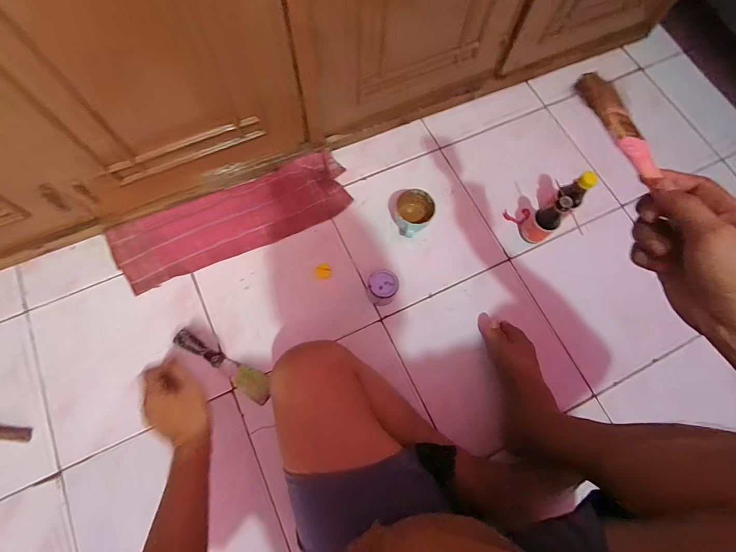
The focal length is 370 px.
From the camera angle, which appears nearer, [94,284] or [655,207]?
[655,207]

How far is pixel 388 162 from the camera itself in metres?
0.84

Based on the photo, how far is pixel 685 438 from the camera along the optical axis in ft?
1.29

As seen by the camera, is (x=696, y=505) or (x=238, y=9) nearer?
(x=696, y=505)

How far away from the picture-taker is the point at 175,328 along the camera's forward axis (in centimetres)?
70.7

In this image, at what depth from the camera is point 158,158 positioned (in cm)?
66.3

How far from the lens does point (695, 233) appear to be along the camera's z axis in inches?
11.25

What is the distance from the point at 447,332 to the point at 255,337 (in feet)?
1.25

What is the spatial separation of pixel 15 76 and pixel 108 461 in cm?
61.0

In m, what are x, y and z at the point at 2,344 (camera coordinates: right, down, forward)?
(-0.689, 0.130, 0.694)

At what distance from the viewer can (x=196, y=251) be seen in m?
0.75

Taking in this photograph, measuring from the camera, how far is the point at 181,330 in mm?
691

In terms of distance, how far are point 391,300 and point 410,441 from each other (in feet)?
0.91

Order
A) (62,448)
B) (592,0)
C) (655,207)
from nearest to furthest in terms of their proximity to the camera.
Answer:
(655,207) < (62,448) < (592,0)

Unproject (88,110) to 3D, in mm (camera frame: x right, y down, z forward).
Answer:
(-413, -244, 543)

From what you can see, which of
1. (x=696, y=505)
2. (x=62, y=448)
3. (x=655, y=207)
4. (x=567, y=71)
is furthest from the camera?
(x=567, y=71)

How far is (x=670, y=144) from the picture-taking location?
1.00m

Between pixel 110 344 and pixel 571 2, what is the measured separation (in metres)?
1.18

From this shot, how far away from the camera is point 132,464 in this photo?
2.205ft

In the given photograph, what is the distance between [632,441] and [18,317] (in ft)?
3.39

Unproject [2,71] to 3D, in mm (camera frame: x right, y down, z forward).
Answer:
(-439, -245, 442)

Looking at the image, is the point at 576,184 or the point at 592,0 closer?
the point at 576,184

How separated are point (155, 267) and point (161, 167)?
19.9 centimetres
